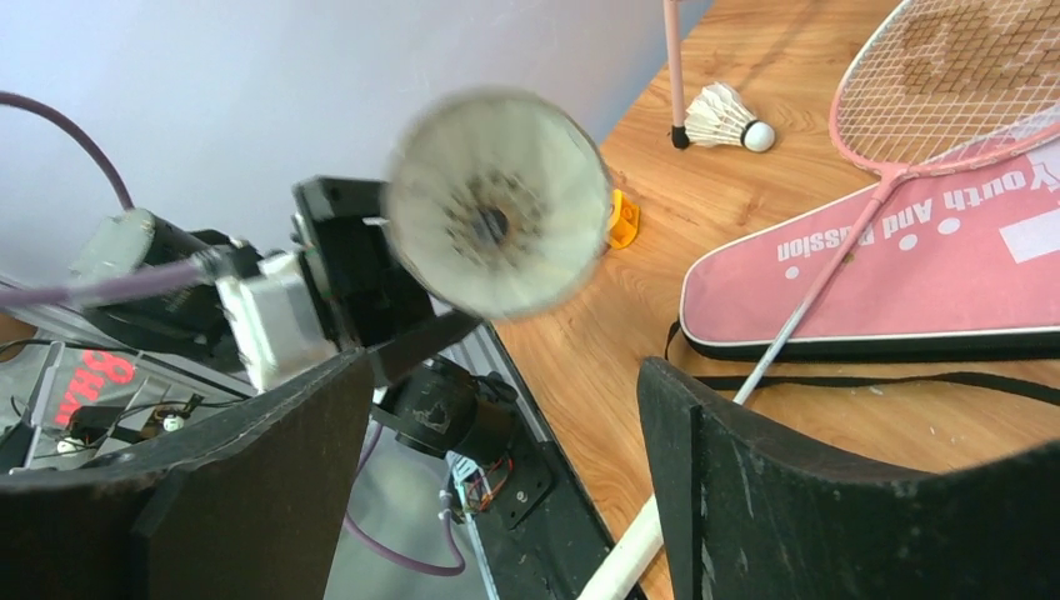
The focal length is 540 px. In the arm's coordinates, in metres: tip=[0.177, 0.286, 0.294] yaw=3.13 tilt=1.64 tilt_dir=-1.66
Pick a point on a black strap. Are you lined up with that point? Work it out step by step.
Black strap: at (1025, 388)
Going straight down, the gripper lands at: (871, 585)
Offset right in the picture: about 0.110 m
Offset up in the picture: about 0.075 m
Picture right, in the arm's axes = (cos(yaw), sin(yaw)) = (cos(3.13), sin(3.13)) = (-1.000, 0.012)
Picture up, in the arm's axes = (-sin(yaw), cos(yaw)) = (-0.012, -1.000)
Move = offset right * picture right + offset up * picture up = 0.110 * (-1.000, 0.012) + 0.075 * (-0.012, -1.000) = (-0.111, -0.074) m
Goal = tip + move = (0.177, 0.286) + (-0.111, -0.074) = (0.066, 0.212) m
Distance to move = sqrt((-0.111)^2 + (-0.074)^2) = 0.133 m
Lined up (within 0.02 m)? 0.133 >= 0.02, so no
